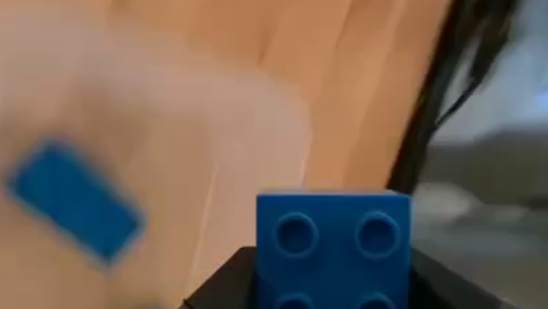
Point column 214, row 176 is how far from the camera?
About 29.0 centimeters from the camera.
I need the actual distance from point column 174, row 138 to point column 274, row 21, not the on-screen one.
Straight line: 10.8 centimeters.
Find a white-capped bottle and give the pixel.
I can't find the white-capped bottle in this picture.
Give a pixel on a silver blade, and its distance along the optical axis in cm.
I can't see the silver blade here.
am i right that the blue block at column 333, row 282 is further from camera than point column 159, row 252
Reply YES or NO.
NO
